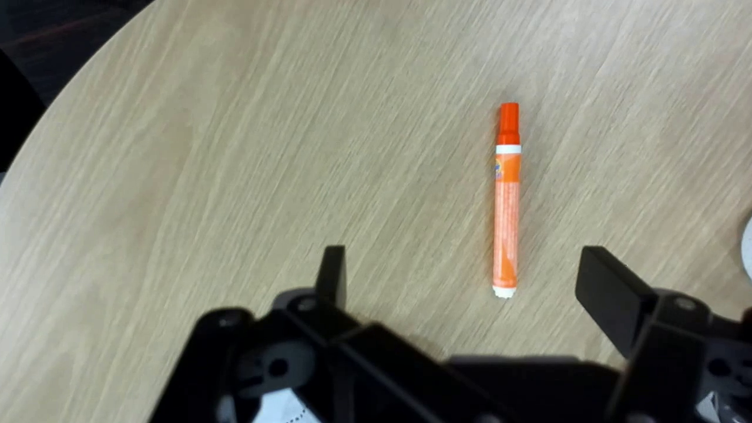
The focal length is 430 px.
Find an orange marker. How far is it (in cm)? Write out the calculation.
Location: (507, 143)
Edges: (503, 297), (509, 103)
Size in the image = √((509 - 503)² + (297 - 103)²) = 194 px
Physical size ≈ 13.0 cm
Distance = focal length · physical size / size in the image = 430 · 13.0 / 194 = 28.8 cm
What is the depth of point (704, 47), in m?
0.277
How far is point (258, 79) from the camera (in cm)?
31.0
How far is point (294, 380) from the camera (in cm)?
11.6
